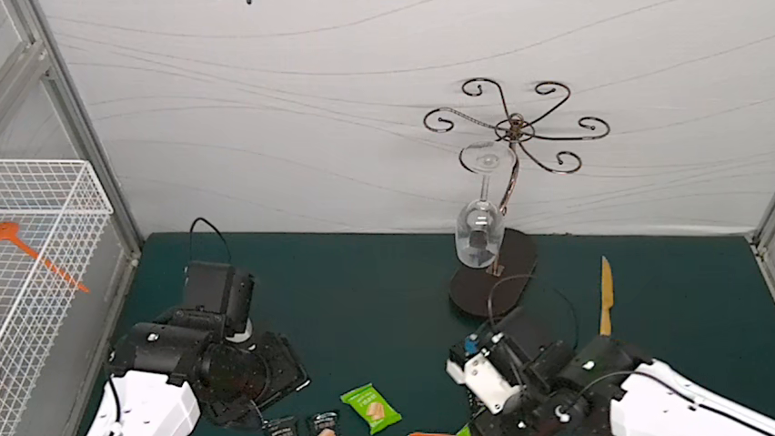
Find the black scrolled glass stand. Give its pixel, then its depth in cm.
(492, 292), 116.2 cm
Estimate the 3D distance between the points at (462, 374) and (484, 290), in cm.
39.5
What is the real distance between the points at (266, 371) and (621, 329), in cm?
63.8
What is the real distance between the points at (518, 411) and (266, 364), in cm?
27.6
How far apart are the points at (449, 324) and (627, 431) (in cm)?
59.3
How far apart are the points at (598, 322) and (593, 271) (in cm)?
12.3
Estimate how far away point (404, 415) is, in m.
0.997
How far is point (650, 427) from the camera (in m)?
0.544
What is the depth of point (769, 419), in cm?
51.5
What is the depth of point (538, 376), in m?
0.631
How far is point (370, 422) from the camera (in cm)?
98.1
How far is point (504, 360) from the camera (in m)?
0.658
